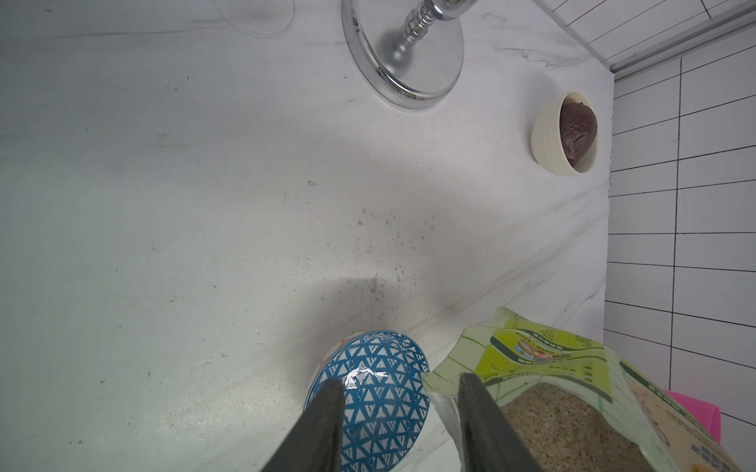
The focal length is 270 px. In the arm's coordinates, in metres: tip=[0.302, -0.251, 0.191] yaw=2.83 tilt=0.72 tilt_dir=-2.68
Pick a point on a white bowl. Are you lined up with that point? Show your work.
White bowl: at (547, 150)
Going straight down, the gripper lands at: (290, 298)
Gap right in the picture: about 0.332 m
Gap up in the picture: about 0.165 m
Picture right, in the arm's axes = (cos(yaw), sin(yaw)) = (cos(2.83), sin(2.83)) = (-0.952, 0.307)
Picture up, in the arm's axes = (-sin(yaw), cos(yaw)) = (-0.307, -0.952)
Move = gap right * picture right + gap up * picture up = 0.332 * (-0.952, 0.307) + 0.165 * (-0.307, -0.952) = (-0.367, -0.055) m
Goal = tip + move = (0.302, -0.251) + (-0.367, -0.055) = (-0.065, -0.306) m
Length of the move = sqrt((-0.367)^2 + (-0.055)^2) = 0.371 m
Lined up (within 0.02 m)? 0.371 >= 0.02, so no
